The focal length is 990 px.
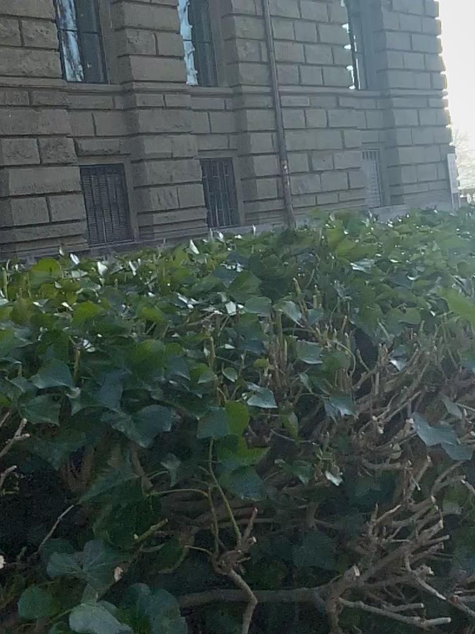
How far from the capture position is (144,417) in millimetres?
1038

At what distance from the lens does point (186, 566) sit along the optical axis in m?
1.29

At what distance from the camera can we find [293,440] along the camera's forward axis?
1256 millimetres

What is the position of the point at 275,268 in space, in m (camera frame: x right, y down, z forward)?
(0.06, -0.08, 1.54)

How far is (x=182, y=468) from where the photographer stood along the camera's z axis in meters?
1.09

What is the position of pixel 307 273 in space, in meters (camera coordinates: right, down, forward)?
(0.11, -0.07, 1.54)

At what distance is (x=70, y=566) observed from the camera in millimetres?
905

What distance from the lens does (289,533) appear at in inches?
56.8

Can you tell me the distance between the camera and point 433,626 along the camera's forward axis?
1412 mm

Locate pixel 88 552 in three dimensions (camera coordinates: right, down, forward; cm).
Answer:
(-13, 21, 92)

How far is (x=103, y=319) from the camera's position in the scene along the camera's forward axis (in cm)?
115

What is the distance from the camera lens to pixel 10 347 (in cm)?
104
